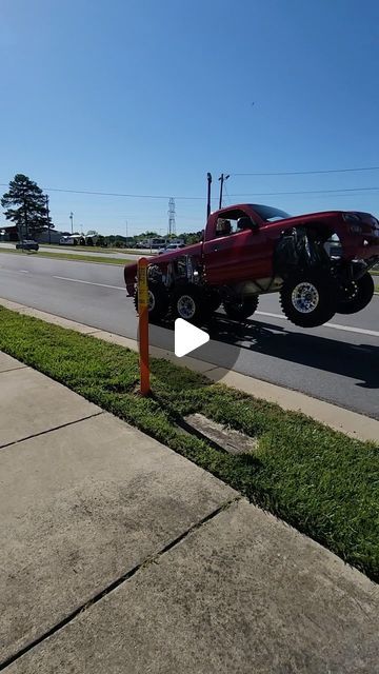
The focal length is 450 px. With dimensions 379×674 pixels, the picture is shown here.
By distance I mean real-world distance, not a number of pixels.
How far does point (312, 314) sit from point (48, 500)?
4.48m

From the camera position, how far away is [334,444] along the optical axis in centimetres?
345

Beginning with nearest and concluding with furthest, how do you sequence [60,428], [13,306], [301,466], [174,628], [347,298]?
[174,628] → [301,466] → [60,428] → [347,298] → [13,306]

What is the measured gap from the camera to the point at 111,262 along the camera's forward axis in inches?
1026

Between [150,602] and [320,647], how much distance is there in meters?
0.73

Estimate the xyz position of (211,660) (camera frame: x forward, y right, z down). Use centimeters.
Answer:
(176, 8, 126)

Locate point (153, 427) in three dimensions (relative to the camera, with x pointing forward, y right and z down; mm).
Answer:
(3676, -295, 732)

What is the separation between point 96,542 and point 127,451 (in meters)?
0.99

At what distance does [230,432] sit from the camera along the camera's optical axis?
373 cm

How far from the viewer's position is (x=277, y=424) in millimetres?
3793

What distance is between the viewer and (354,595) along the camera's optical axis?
2.09 metres

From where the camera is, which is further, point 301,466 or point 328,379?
point 328,379

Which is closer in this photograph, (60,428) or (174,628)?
(174,628)

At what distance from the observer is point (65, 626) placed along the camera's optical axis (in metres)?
1.91

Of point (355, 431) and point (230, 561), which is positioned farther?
point (355, 431)

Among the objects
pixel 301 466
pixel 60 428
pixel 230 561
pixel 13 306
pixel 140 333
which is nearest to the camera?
pixel 230 561

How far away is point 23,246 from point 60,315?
4731 cm

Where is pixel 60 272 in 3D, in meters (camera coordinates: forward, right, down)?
(19.95, -5.69, -2.86)

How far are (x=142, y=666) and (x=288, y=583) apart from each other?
2.55 ft

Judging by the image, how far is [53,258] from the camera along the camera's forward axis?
31312 mm

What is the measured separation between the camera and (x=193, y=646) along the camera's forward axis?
1823 millimetres

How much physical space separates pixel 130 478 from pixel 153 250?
63.2 m

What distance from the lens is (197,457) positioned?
3.25 m
